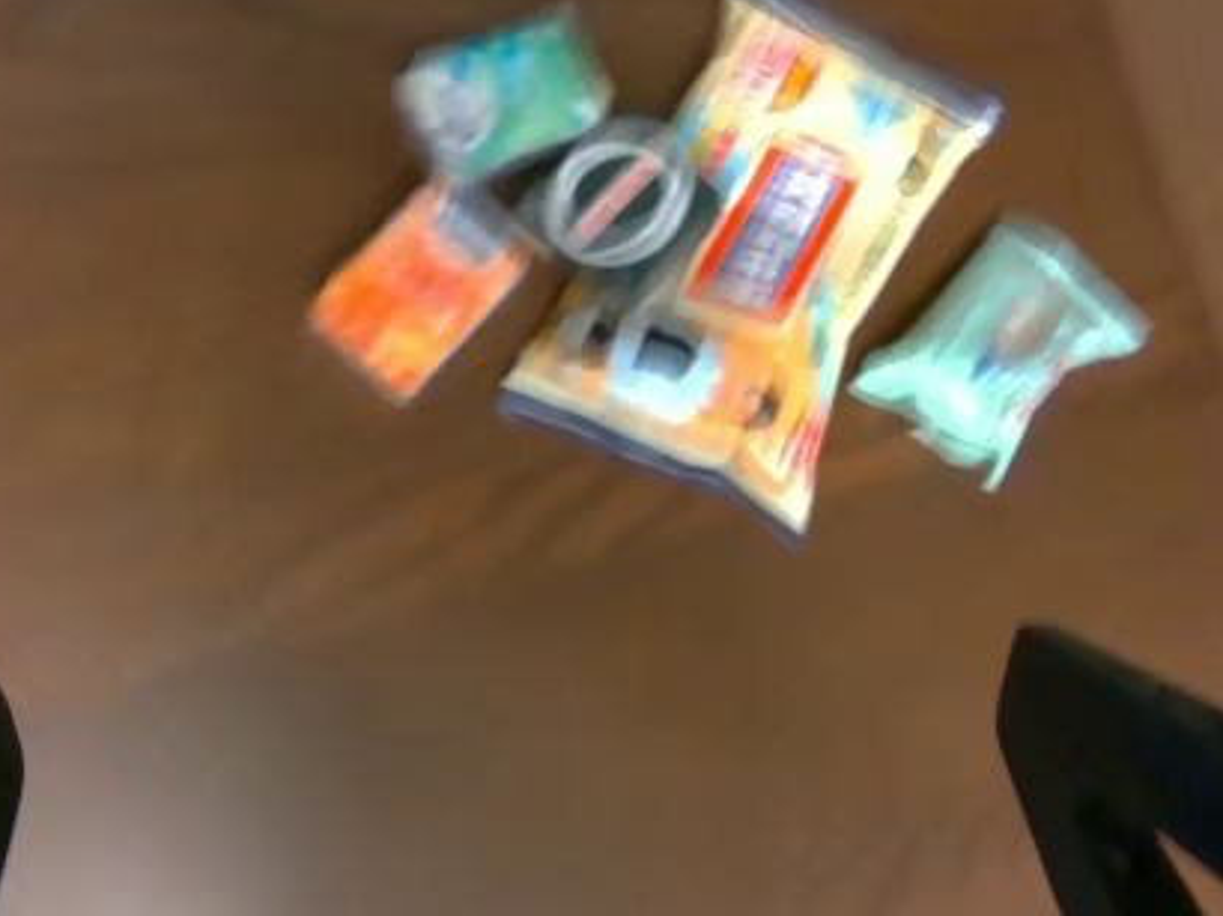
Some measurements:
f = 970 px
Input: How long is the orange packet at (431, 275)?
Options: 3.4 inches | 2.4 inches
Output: 3.4 inches
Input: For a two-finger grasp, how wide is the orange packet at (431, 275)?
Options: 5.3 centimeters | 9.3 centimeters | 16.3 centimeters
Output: 5.3 centimeters
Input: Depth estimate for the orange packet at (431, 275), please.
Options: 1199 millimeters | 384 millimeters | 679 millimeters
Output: 384 millimeters
